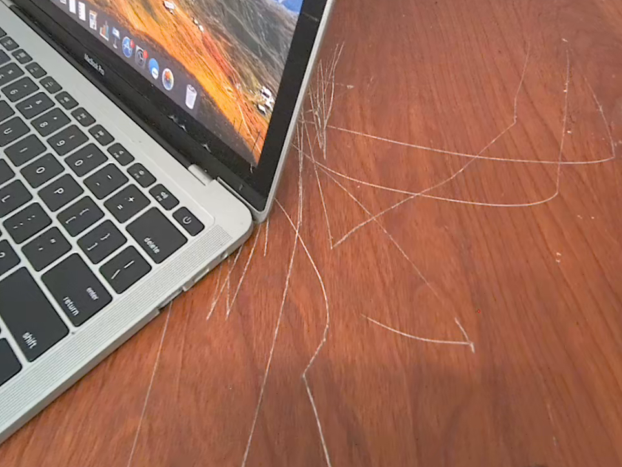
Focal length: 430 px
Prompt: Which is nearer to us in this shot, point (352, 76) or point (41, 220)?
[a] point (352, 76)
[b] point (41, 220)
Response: [b]

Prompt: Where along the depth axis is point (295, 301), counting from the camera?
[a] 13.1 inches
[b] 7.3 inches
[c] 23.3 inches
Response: [b]

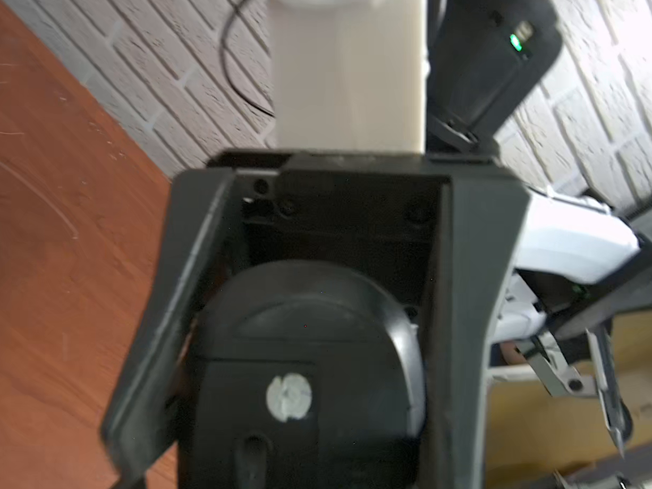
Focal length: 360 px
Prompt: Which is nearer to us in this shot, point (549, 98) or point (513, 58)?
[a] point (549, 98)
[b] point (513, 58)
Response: [b]

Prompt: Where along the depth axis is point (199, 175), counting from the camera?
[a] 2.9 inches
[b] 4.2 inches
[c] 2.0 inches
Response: [b]

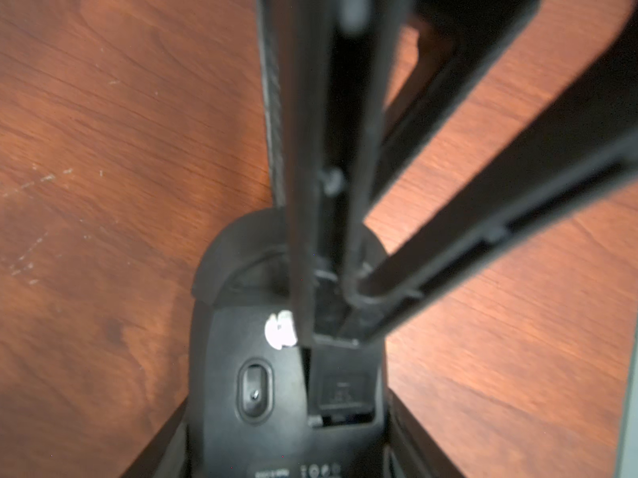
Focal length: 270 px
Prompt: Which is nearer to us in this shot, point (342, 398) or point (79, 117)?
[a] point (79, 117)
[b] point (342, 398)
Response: [b]

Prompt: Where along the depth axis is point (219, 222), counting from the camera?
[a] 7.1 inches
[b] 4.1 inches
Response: [b]

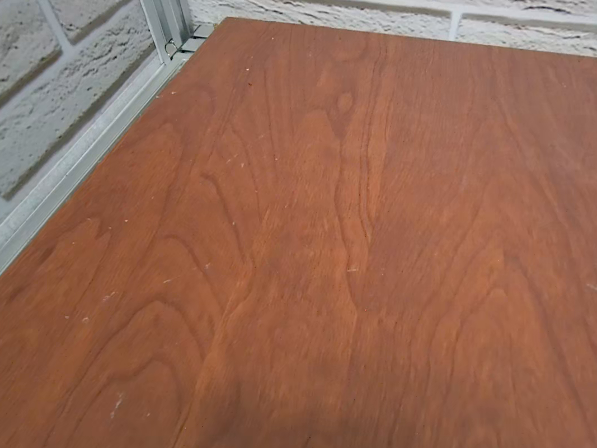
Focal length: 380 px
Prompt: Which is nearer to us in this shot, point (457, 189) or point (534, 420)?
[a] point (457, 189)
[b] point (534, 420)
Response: [b]

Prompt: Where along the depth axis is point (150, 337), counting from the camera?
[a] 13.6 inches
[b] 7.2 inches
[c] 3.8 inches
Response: [b]

